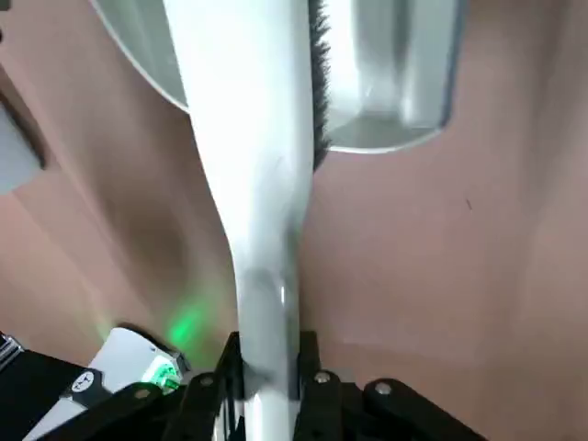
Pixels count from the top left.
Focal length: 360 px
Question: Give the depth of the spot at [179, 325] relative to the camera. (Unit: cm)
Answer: 61.9 centimeters

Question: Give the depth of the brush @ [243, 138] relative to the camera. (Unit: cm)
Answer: 10.9 centimeters

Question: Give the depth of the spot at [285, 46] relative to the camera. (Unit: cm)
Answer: 10.2 centimeters

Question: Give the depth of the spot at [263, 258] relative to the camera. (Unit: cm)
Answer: 12.2 centimeters

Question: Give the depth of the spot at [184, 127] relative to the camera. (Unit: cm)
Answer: 36.3 centimeters

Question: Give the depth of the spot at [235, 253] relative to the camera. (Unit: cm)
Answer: 12.5 centimeters

